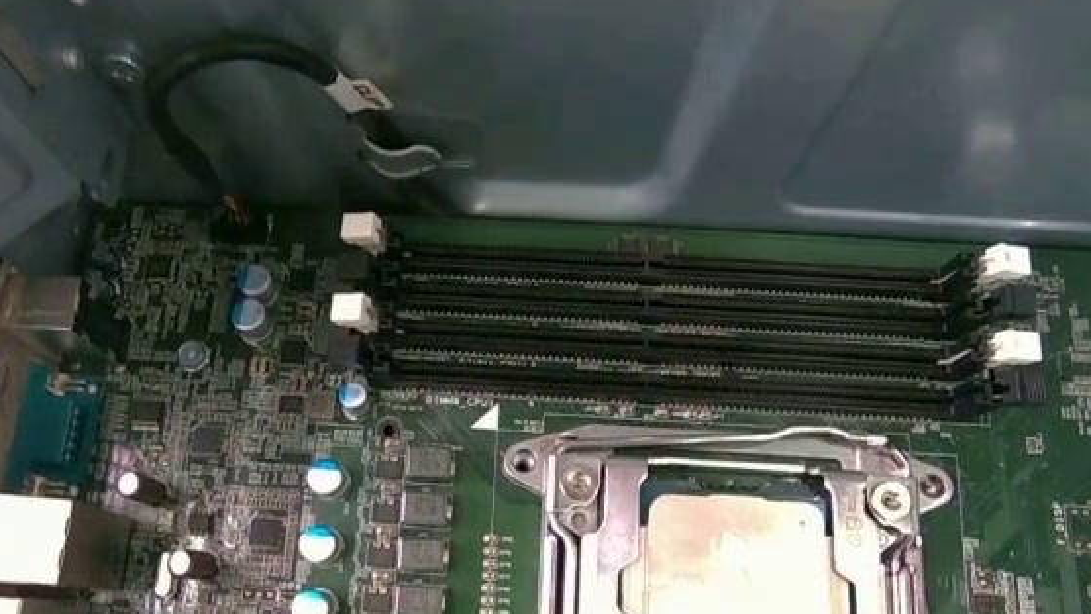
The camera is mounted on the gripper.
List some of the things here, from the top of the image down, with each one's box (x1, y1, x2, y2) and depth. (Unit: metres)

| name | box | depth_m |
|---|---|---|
| black cable | [145, 35, 449, 220] | 0.142 |
| black RAM slot | [402, 245, 948, 302] | 0.190 |
| cylindrical capacitor | [237, 263, 277, 306] | 0.186 |
| black RAM slot | [381, 286, 944, 341] | 0.187 |
| cylindrical capacitor | [232, 298, 273, 345] | 0.183 |
| black RAM slot | [379, 320, 946, 379] | 0.185 |
| cylindrical capacitor | [177, 341, 210, 373] | 0.188 |
| black RAM slot | [371, 357, 952, 418] | 0.184 |
| cylindrical capacitor | [338, 377, 371, 422] | 0.178 |
| cylindrical capacitor | [306, 457, 349, 498] | 0.173 |
| cylindrical capacitor | [116, 469, 171, 506] | 0.171 |
| cylindrical capacitor | [298, 524, 343, 565] | 0.169 |
| cylindrical capacitor | [167, 547, 220, 579] | 0.168 |

